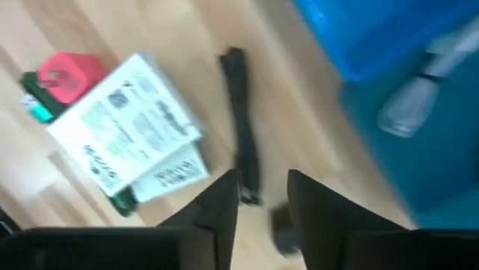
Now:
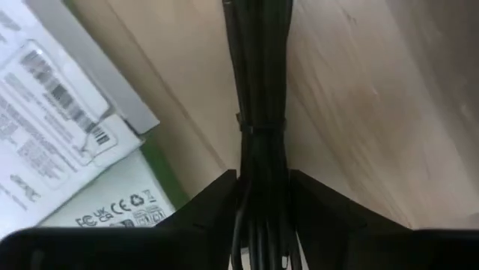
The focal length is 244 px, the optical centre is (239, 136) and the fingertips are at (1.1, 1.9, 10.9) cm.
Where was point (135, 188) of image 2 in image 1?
[187, 159]
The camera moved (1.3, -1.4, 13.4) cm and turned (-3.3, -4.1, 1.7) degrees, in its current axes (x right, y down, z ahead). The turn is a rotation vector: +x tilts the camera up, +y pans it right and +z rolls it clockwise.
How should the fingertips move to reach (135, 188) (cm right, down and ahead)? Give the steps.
In image 1: (187, 159)
Lens distortion: small
Corrected for the turn = (187, 159) rotated by (3.3, 4.1, -1.7) degrees = (206, 146)
Shift in x = 206 - 135 = 71 px
Pixels from centre = 206 - 239 = -33 px
Depth = (focal length · move right - pixels from centre · move ahead) / shift = (244 · 1.3 - (-33) · 13.4) / 71 = (317.2 - (-442.2)) / 71 = 759.4 / 71 = 10.7 cm
Right of the camera = (x - centre x) · depth / focal length = (135 - 239) · 10.7 / 244 = -4.6 cm
Down from the camera = (y - centre y) · depth / focal length = (188 - 136) · 10.7 / 244 = 2.3 cm
Offset = (right, down, depth) - fingertips = (-4.6, 2.3, 10.7) - (1.1, 1.9, 10.9) = (-5.7, 0.4, -0.2) cm
Is that point where the fingertips would close? no
